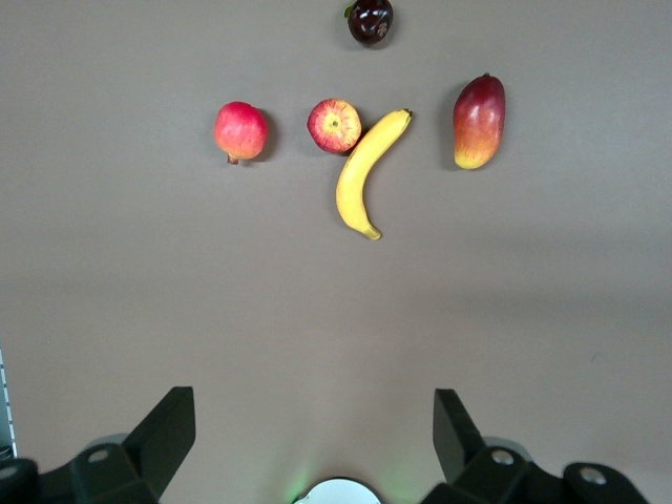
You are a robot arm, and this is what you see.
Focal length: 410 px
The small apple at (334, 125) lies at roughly 54.6 centimetres from the camera.
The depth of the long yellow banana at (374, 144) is 56.8 centimetres.
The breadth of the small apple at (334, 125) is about 6.9 centimetres.
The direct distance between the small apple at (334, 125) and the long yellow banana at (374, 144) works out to 6.3 centimetres.
